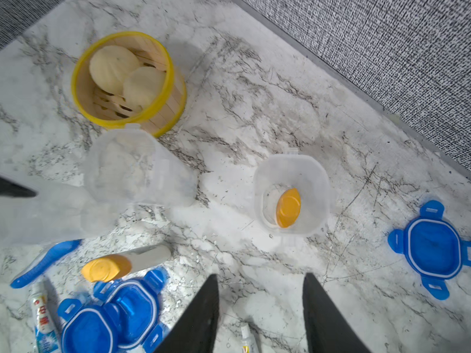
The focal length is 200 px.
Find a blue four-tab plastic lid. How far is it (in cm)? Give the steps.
Position in the image: (438, 253)
Edges: (414, 269), (456, 232)
Span in pixels = sqrt((456 - 414)^2 + (269 - 232)^2) = 56 px
Physical span: about 8.5 cm
Depth = focal length * physical span / span in pixels = 200 * 8.5 / 56 = 30.4 cm
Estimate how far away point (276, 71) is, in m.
0.387
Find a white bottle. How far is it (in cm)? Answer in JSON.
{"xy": [109, 267], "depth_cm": 20.4}
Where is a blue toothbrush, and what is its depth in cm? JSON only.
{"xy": [54, 252], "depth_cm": 30.8}
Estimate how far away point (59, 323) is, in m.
0.299
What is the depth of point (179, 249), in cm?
32.0
